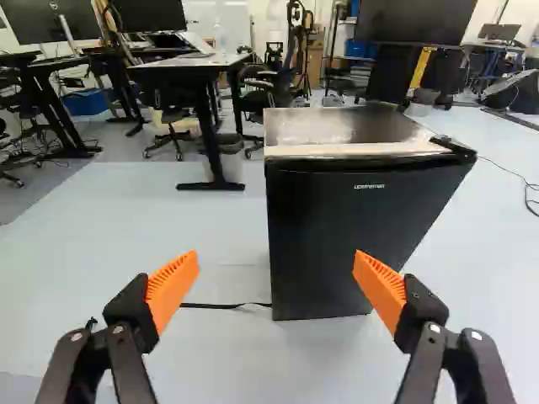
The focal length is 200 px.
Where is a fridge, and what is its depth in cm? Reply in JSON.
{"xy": [349, 227], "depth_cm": 53.3}
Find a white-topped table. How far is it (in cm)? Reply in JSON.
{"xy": [189, 63], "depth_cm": 91.4}
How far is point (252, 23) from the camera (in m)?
3.73
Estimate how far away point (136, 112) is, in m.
2.67
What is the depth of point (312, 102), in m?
3.84
